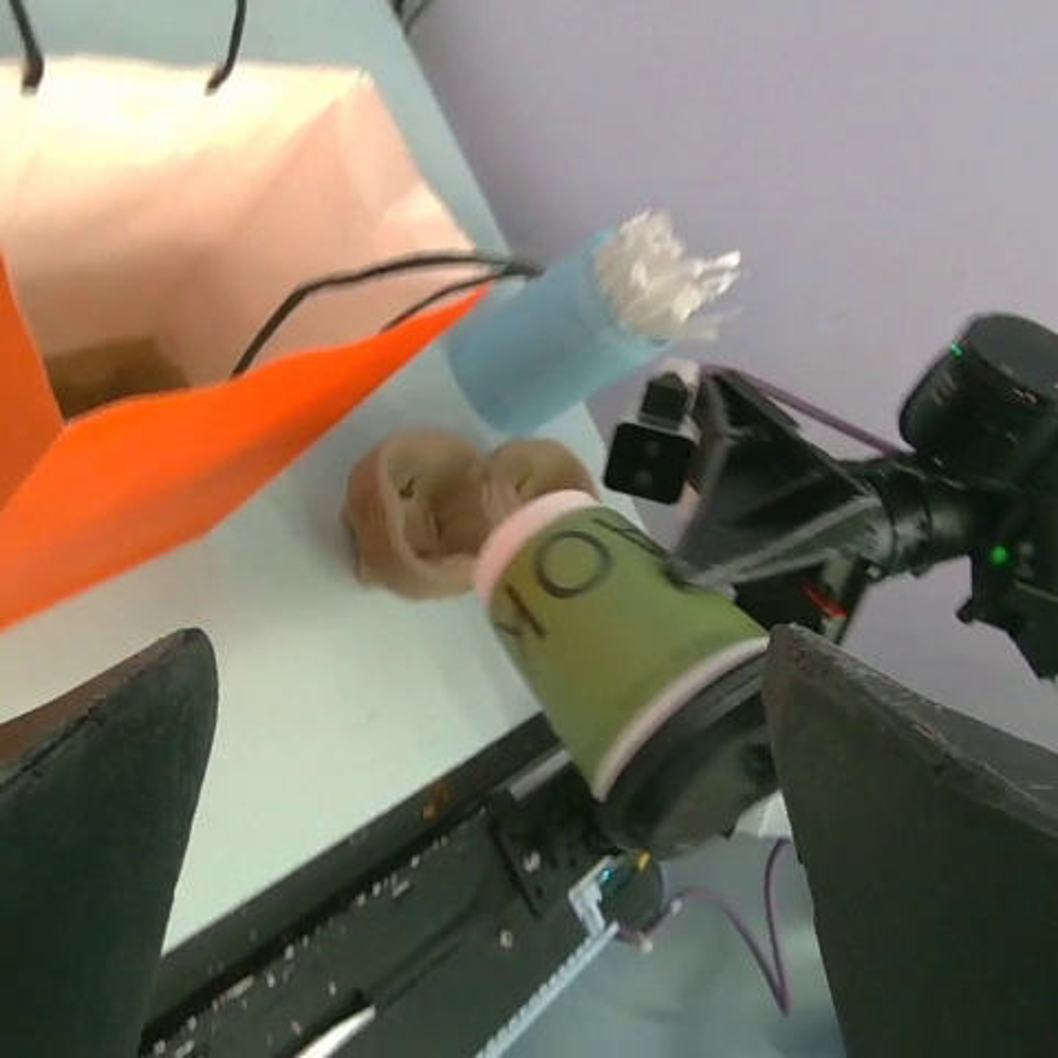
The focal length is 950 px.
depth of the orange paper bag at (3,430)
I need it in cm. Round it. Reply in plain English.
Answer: The range from the camera to the orange paper bag at (3,430) is 27 centimeters.
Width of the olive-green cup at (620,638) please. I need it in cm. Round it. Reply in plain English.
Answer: The real width of the olive-green cup at (620,638) is roughly 7 centimeters.
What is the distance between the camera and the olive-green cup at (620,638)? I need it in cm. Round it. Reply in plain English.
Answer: From where the picture was taken, the olive-green cup at (620,638) is about 30 centimeters away.
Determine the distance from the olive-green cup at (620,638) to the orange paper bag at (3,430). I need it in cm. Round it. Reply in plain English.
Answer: The distance of the olive-green cup at (620,638) from the orange paper bag at (3,430) is about 19 centimeters.
